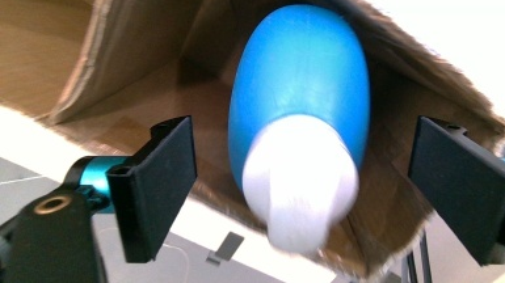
The width across the bottle works out to 5 cm.
